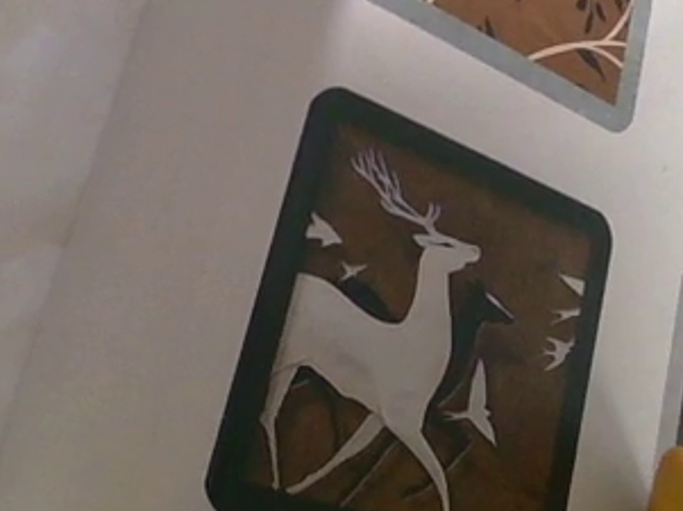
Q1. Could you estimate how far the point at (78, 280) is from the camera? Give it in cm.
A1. ~13.5 centimetres

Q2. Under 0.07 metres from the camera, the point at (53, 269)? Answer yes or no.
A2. no

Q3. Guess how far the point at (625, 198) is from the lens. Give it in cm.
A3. ~10.1 centimetres

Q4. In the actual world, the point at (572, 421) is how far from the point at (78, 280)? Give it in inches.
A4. ~3.0 inches

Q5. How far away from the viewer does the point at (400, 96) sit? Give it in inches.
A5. ~3.4 inches

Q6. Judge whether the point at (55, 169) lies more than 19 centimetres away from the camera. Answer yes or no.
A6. no

